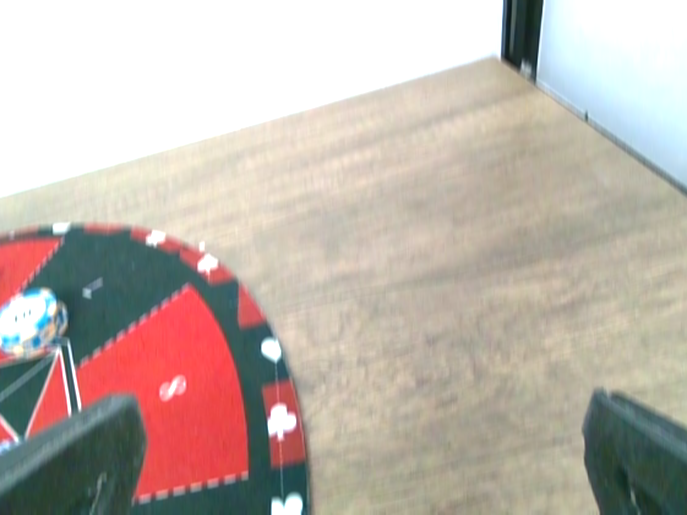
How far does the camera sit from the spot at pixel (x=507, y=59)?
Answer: About 50.7 cm from the camera.
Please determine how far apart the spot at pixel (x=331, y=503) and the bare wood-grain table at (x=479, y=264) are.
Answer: Estimated: 15.0 cm.
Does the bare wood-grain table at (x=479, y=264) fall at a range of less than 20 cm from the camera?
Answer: no
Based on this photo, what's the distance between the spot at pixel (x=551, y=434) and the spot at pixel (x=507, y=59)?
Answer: I'd say 43.2 cm.
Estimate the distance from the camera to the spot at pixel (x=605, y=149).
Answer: Its depth is about 32.7 cm.
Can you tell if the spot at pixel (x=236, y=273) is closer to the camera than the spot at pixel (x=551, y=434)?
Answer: no
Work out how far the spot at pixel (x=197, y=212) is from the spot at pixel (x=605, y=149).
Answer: My estimate is 29.9 cm.
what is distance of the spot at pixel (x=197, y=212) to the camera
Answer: Roughly 36.6 cm.
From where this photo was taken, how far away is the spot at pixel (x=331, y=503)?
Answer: 19.5 cm from the camera.
